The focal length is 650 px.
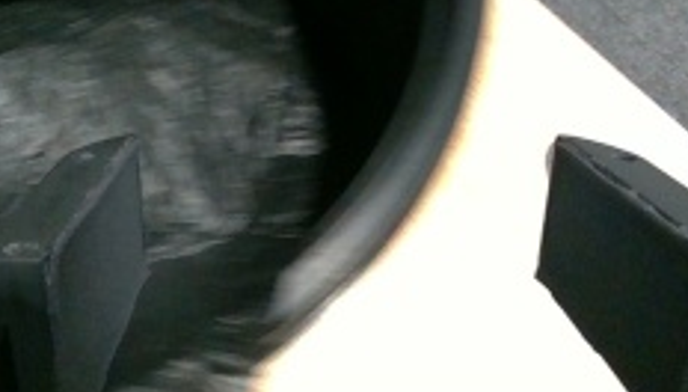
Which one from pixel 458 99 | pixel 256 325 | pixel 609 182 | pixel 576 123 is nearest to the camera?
pixel 609 182

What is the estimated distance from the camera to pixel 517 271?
42.0 cm

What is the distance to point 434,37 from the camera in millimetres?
154

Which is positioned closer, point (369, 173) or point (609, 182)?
point (609, 182)

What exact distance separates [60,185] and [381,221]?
6.9 centimetres

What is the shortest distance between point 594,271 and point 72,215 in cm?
7.1

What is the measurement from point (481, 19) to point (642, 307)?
0.09 metres

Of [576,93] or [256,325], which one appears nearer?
[256,325]

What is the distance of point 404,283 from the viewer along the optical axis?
405mm

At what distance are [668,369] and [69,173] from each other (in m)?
0.08

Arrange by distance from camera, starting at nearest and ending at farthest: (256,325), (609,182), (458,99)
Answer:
1. (609,182)
2. (256,325)
3. (458,99)

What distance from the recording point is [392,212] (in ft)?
0.45

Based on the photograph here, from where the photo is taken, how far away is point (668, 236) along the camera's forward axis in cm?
8.0

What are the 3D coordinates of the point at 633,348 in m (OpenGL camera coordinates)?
(0.037, -0.019, -0.088)

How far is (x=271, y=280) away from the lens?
0.426ft

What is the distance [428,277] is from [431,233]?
0.095 feet

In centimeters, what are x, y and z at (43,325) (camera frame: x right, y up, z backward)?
(-3.3, -1.4, -6.9)

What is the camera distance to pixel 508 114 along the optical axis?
46.0 centimetres

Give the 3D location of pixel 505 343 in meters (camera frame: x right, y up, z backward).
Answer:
(0.095, -0.087, -0.402)

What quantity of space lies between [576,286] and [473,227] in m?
0.33

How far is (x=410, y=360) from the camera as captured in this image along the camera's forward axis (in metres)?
0.39

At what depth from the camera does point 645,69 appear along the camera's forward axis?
4.224ft

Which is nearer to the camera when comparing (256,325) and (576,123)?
(256,325)
